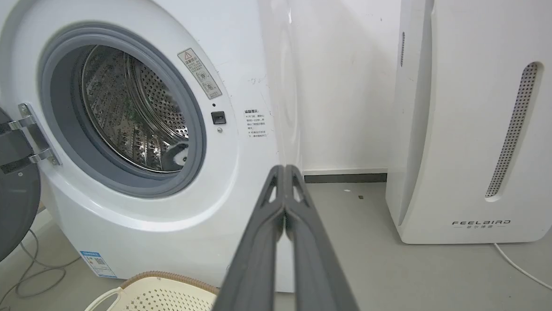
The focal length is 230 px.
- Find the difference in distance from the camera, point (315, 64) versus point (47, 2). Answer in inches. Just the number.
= 17.3
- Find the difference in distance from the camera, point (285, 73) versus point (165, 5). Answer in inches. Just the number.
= 7.4
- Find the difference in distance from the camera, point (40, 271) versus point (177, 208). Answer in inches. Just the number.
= 10.1
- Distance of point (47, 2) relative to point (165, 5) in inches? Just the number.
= 8.7
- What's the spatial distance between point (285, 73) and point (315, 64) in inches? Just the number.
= 13.4
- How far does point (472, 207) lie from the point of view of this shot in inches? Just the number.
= 21.8
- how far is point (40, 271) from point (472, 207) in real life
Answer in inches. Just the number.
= 53.5
